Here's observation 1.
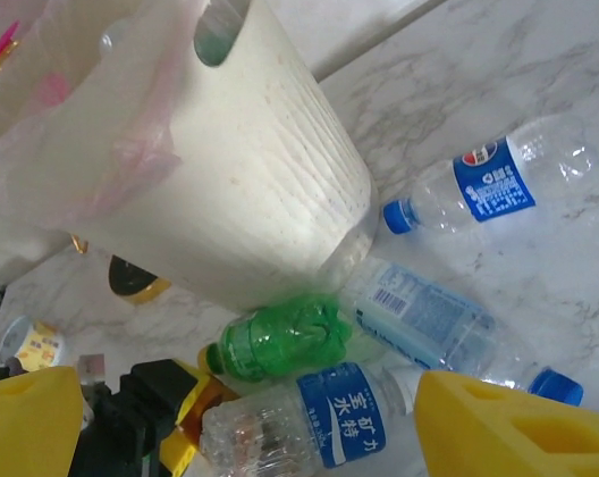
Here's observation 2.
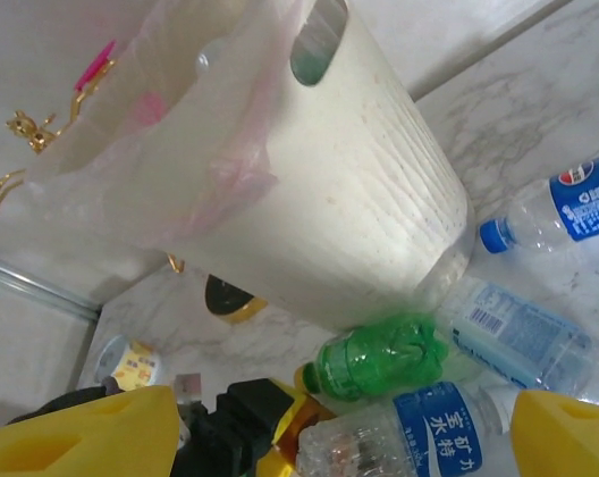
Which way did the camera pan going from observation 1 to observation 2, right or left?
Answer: left
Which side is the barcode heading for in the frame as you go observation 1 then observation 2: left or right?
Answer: right
